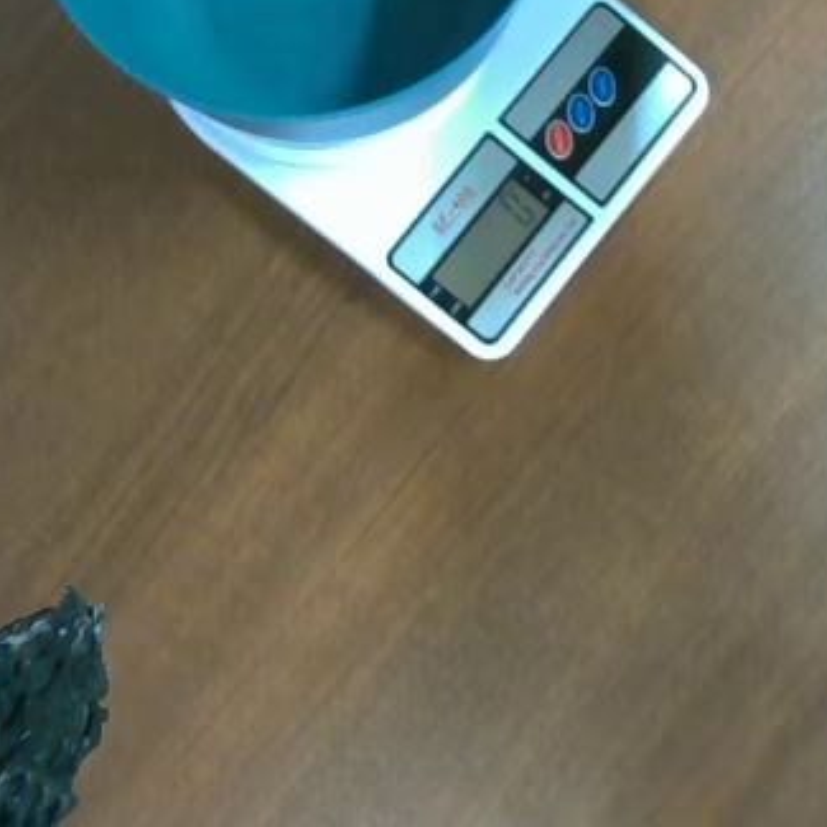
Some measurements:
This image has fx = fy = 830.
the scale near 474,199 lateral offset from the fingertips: 1cm left
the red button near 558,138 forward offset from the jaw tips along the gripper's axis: 27cm
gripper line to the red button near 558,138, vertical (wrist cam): 1cm up
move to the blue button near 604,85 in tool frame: 4cm right, then 3cm up, then 29cm forward
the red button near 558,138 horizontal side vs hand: right
